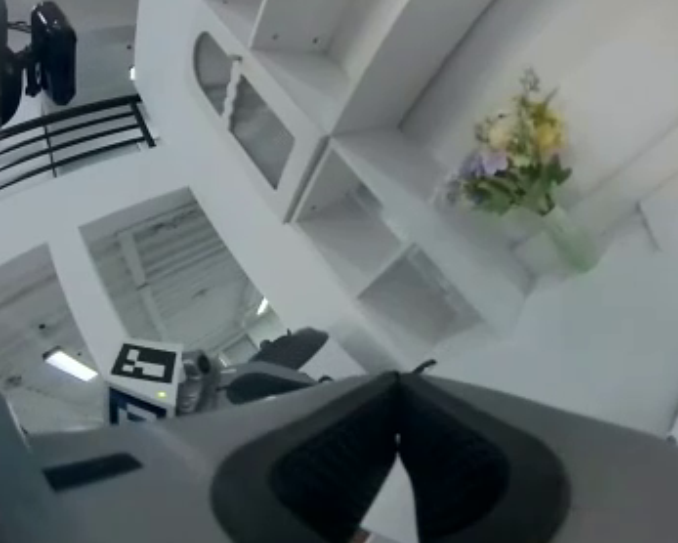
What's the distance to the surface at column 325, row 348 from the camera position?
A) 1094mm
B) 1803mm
A
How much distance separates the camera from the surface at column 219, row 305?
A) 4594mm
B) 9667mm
A
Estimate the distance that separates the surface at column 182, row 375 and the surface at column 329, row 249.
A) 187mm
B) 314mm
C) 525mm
C
